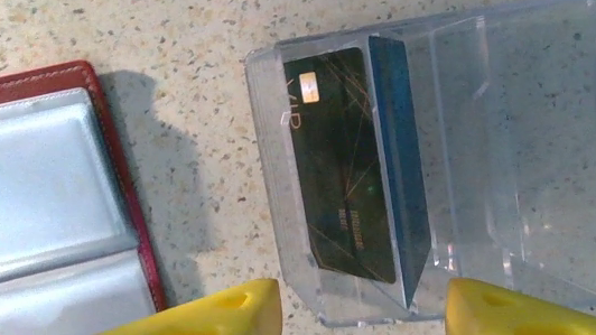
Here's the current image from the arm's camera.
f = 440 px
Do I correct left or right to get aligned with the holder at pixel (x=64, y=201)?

left

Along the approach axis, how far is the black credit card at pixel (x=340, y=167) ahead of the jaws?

Looks like 7.2 cm.

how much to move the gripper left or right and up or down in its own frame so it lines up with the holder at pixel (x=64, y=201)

Move 12.1 cm left and 3.0 cm down.

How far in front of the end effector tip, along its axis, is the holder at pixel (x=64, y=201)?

7.9 cm or so.

